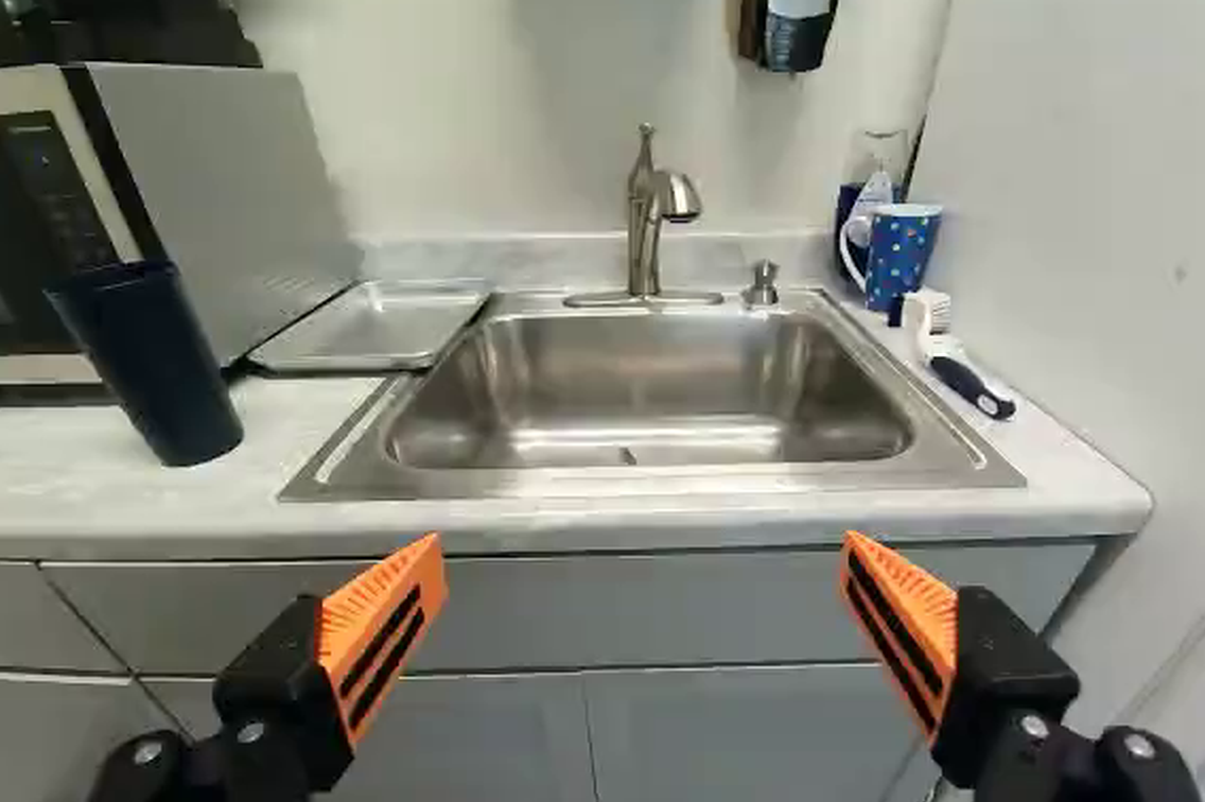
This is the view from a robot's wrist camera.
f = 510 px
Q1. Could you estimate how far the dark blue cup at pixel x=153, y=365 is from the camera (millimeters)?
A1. about 417 mm

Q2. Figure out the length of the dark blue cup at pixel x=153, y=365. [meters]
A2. about 0.187 m

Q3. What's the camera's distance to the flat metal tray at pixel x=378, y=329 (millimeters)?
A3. about 737 mm

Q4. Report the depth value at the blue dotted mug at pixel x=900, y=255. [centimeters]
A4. about 72.2 cm

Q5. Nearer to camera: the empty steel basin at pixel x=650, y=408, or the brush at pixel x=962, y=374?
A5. the brush

